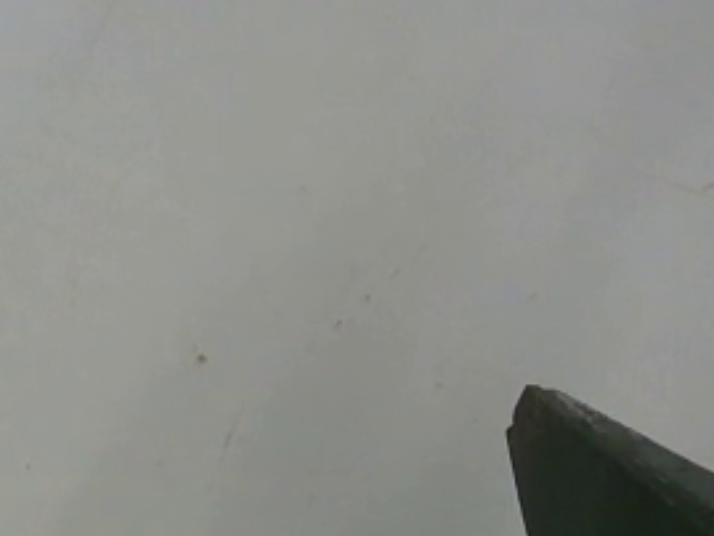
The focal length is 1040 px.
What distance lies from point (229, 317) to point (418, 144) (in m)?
0.111

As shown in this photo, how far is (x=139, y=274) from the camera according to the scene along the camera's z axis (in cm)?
43.9

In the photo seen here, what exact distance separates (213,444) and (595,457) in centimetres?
29.4

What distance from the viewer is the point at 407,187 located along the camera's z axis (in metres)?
0.447

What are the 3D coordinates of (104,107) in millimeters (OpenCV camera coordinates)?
(-120, -76, 484)

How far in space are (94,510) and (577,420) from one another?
301mm

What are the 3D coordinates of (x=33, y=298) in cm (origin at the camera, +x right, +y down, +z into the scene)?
(-14.1, 1.3, 43.8)

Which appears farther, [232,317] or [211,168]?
[211,168]

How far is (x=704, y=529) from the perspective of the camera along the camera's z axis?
96mm

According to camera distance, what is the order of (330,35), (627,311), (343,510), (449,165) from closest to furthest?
(343,510)
(627,311)
(449,165)
(330,35)

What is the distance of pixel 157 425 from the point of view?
406mm

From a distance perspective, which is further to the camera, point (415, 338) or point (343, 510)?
point (415, 338)

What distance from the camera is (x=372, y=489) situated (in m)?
0.387

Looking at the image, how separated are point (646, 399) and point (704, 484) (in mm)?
294

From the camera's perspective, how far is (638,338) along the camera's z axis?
40.6 cm

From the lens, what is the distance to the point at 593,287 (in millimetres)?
417

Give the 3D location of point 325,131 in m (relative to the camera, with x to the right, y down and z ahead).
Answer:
(-0.015, -0.060, 0.465)

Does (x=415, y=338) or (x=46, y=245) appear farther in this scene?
(x=46, y=245)

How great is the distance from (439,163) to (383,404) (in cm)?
11.1

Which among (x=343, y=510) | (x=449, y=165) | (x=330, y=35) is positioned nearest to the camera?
(x=343, y=510)

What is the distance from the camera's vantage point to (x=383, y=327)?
417 millimetres

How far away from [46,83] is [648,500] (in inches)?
17.44

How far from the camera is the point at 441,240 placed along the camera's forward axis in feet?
1.422
